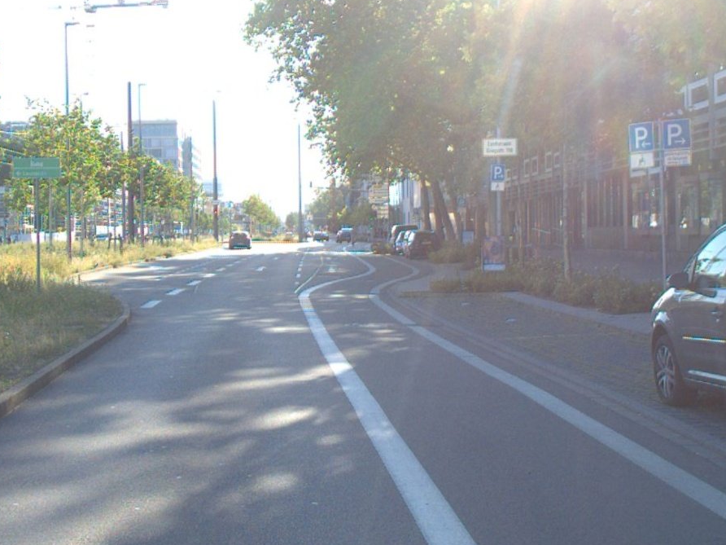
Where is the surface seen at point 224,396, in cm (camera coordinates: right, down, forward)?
(-133, 112, 1253)

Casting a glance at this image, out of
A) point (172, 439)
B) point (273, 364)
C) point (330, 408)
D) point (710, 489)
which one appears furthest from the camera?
point (273, 364)

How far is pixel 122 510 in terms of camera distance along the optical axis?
24.0 feet

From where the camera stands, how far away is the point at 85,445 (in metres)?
9.57

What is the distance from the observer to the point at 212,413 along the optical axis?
37.2 feet

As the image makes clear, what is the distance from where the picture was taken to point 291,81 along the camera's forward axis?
52.3 meters

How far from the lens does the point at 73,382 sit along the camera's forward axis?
44.3 ft

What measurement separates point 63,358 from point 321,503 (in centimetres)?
791

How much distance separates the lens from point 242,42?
52.3 meters

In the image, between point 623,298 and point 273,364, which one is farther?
point 623,298

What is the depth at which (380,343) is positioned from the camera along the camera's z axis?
19.0m

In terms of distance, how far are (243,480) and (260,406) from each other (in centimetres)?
366

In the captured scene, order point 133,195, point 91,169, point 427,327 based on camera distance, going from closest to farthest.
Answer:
point 427,327, point 91,169, point 133,195

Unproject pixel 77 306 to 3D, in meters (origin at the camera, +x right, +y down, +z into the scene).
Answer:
(-5.51, 0.63, 25.10)

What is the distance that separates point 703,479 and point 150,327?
46.5 ft

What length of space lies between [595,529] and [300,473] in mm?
2180

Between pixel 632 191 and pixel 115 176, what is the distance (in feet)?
76.8

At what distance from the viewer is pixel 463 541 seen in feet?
22.4

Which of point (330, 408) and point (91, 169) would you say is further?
point (91, 169)

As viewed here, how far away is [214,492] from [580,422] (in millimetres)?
4154

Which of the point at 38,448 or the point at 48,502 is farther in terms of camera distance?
the point at 38,448

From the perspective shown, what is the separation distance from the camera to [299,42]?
161ft

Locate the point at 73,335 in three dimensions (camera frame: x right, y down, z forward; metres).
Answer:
(-4.05, 0.84, 18.15)
